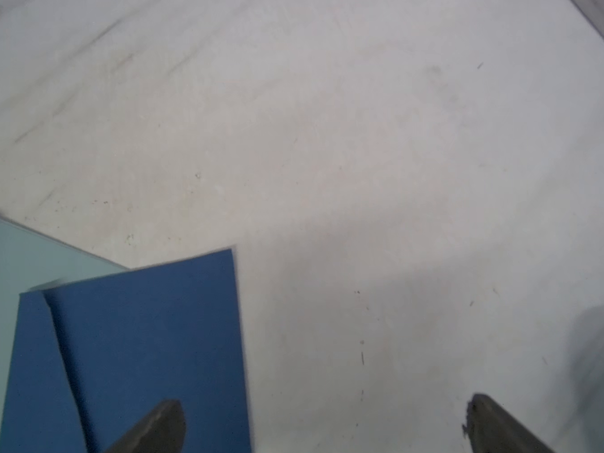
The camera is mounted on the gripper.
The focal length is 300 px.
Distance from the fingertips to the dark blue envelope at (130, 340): 10.7 cm.
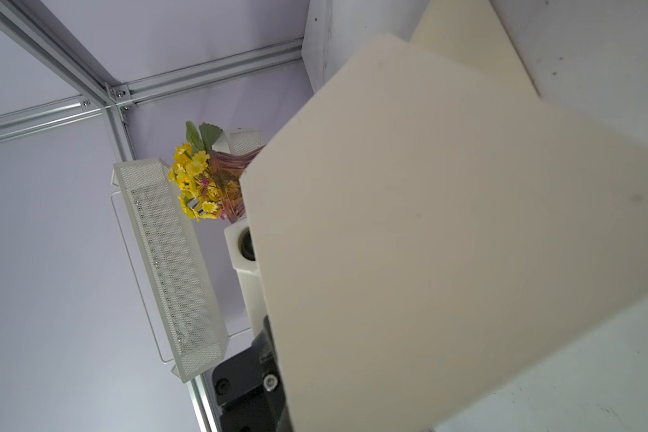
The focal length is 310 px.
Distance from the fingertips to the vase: 34.5 cm.
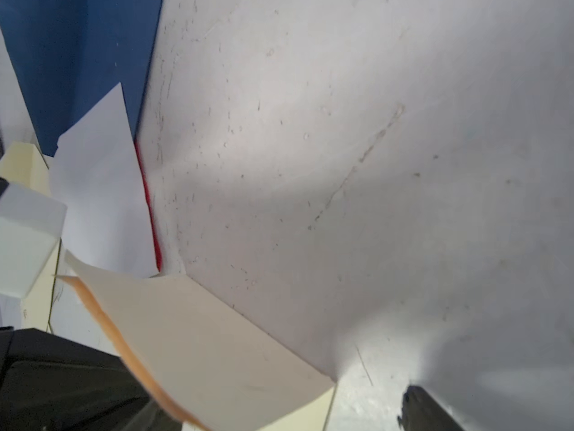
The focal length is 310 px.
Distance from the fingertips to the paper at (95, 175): 24.3 cm.
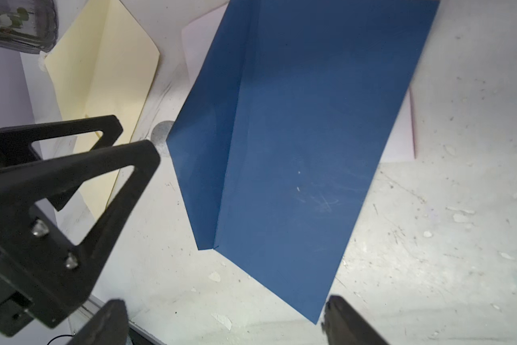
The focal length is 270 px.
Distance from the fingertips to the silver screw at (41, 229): 8.4 cm.
